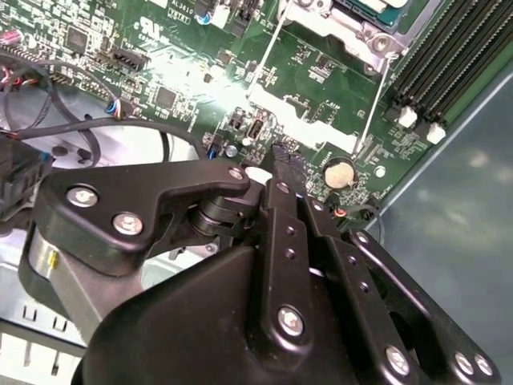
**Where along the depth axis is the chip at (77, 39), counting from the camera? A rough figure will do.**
Roughly 18 cm.

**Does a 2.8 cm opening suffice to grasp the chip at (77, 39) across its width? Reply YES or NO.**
YES

